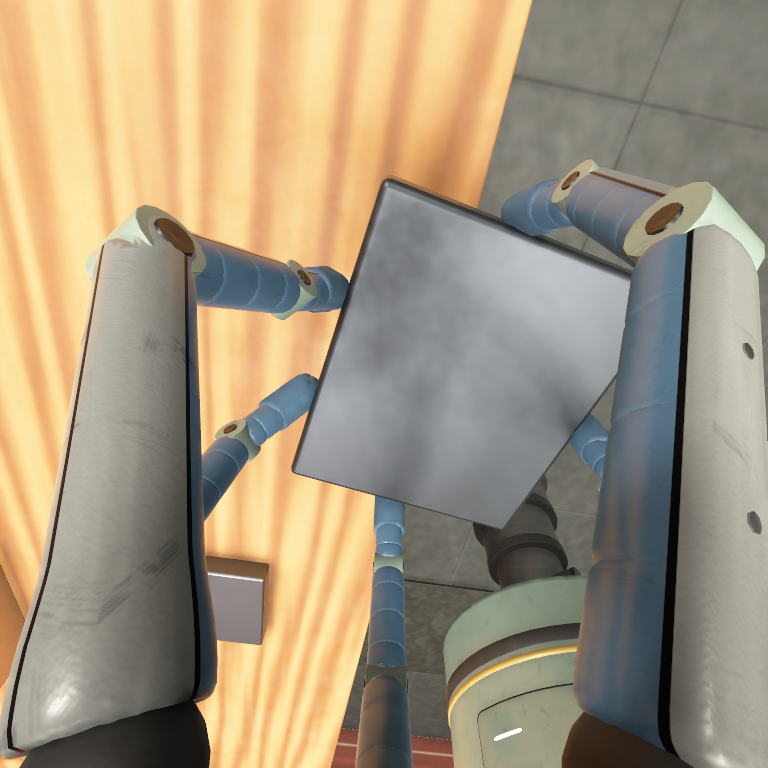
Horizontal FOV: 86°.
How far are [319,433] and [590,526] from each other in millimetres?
1669

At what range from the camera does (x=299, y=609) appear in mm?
499

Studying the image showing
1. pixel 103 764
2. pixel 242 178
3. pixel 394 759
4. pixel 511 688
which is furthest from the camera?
pixel 511 688

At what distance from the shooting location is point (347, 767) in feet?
7.511

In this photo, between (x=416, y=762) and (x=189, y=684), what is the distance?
316.3cm

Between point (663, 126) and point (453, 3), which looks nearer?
point (453, 3)

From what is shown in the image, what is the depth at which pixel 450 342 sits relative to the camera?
15.4 cm

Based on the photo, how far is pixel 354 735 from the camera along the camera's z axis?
2.418m

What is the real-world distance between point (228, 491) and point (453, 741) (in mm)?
373

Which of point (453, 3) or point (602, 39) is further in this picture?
point (602, 39)

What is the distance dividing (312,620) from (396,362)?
472 mm

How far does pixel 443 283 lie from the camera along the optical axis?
5.61 inches

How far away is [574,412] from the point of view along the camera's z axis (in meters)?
0.168

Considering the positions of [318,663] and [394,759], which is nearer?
[394,759]

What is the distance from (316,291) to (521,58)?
1.036 meters

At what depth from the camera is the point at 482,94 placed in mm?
241

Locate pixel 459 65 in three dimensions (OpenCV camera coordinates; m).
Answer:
(0.043, -0.181, 0.235)

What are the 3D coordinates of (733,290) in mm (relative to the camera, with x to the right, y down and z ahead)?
(45, -12, 53)

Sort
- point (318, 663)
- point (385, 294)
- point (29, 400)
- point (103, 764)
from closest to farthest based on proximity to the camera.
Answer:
point (103, 764) < point (385, 294) < point (29, 400) < point (318, 663)

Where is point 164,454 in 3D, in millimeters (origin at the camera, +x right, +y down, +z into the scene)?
(-25, 8, 47)

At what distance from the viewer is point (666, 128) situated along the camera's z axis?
918 mm

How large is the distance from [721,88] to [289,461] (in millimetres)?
1179

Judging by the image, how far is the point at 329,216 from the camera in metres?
0.276
